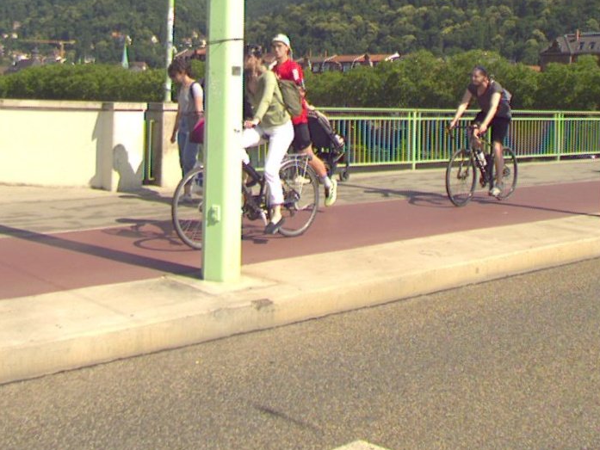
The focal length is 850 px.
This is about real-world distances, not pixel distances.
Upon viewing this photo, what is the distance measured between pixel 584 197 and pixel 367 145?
12.2 feet

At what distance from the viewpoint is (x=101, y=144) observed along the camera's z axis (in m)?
10.8

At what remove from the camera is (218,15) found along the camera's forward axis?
606 cm

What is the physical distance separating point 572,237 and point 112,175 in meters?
5.45

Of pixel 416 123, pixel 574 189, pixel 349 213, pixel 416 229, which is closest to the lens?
pixel 416 229

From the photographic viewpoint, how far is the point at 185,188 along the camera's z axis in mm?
7162

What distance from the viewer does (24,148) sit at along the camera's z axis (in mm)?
10849

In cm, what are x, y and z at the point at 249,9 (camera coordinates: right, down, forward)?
(-37, -149, 602)

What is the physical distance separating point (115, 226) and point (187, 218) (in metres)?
1.34

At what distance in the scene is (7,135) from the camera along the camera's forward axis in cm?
1083

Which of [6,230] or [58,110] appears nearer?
[6,230]

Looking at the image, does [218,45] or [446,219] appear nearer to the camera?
[218,45]

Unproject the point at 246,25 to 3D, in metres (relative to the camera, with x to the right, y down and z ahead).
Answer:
(-0.39, -1.40, 6.13)

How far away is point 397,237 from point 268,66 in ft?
6.47

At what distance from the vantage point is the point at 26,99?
35.2 ft

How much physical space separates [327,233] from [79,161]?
417cm

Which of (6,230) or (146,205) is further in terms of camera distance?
(146,205)

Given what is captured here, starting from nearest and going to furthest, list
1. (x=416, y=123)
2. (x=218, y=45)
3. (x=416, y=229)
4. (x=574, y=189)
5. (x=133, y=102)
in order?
(x=218, y=45), (x=416, y=229), (x=133, y=102), (x=574, y=189), (x=416, y=123)

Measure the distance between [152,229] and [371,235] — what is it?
2059mm

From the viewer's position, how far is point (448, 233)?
28.1 feet

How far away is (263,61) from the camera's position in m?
7.62

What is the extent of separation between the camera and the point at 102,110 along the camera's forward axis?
10.8m

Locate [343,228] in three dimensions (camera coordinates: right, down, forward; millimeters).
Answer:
(416, 23, 8584)
